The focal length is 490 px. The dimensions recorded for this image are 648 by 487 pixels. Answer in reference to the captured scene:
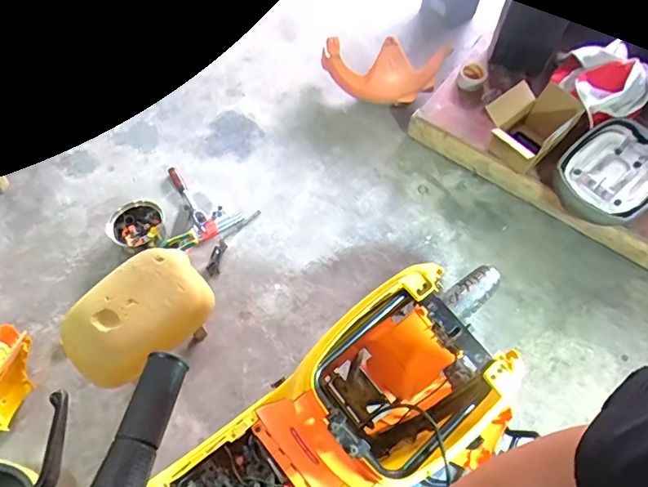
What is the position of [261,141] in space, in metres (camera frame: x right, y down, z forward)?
(-0.219, -0.357, 1.723)

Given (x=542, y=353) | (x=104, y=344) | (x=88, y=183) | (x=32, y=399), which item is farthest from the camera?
(x=88, y=183)

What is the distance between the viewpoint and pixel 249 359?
137.9cm

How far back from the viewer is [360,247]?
1.531 metres

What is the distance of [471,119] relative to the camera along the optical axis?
1569 millimetres

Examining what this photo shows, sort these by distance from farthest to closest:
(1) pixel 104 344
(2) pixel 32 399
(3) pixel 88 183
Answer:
(3) pixel 88 183 → (2) pixel 32 399 → (1) pixel 104 344

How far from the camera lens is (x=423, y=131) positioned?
65.24 inches

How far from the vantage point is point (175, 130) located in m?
1.737

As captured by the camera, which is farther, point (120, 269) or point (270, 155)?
point (270, 155)

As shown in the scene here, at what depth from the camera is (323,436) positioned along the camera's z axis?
750 mm

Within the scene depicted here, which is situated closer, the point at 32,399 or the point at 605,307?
the point at 32,399

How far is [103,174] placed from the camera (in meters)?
1.631

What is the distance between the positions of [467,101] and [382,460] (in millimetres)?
1178

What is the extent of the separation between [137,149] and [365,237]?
0.837 metres

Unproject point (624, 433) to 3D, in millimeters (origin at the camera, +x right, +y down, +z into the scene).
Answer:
(187, 118, 306)

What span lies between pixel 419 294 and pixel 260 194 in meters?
0.916

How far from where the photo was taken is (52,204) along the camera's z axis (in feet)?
5.149

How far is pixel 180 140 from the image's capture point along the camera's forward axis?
5.667 ft

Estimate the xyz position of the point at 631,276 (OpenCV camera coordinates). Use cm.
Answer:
(103.1, 11.1, 164.6)

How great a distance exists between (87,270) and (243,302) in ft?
1.584

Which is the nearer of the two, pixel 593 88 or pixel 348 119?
pixel 593 88

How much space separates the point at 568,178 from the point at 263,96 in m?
1.076

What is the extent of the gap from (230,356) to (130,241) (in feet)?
1.532
